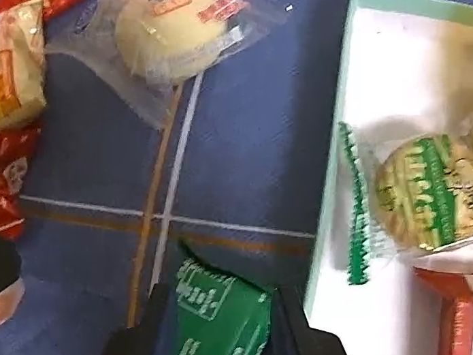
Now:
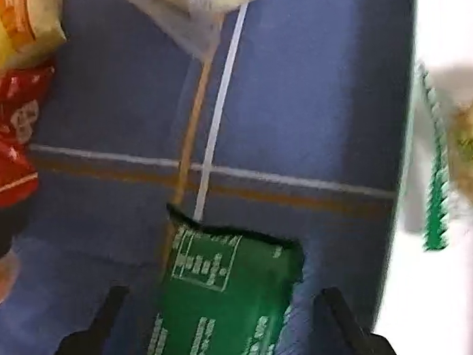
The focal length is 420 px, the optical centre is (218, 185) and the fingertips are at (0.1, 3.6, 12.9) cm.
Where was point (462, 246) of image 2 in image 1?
[385, 279]
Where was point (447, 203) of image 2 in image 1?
[370, 243]
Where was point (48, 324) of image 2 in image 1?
[39, 346]
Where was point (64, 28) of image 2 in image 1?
[45, 96]
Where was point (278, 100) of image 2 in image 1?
[227, 158]
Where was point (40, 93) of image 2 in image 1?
[28, 150]
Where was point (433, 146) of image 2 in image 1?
[355, 195]
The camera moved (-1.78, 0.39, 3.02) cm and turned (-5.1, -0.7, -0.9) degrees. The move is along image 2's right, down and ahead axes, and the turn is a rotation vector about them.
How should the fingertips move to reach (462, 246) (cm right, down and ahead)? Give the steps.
Match in image 1: (385, 279)
Lens distortion: too large to triangulate
Depth by eye: about 13.6 cm
Right of the camera: about 9.1 cm
Down from the camera: about 2.3 cm
From the fingertips = (right, down, depth) - fingertips = (9.1, 2.3, 13.6) - (0.1, 3.6, 12.9) = (9.0, -1.3, 0.7) cm
If I closed now, would that point be between the fingertips? no
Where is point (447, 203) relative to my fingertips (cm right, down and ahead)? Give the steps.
Match in image 1: (370, 243)
Lens distortion: too large to triangulate
Depth by eye: about 13.1 cm
Right of the camera: about 8.0 cm
Down from the camera: about 0.6 cm
From the fingertips = (right, down, depth) - fingertips = (8.0, 0.6, 13.1) - (0.1, 3.6, 12.9) = (7.9, -3.0, 0.2) cm
If I closed now, would that point be between the fingertips? no
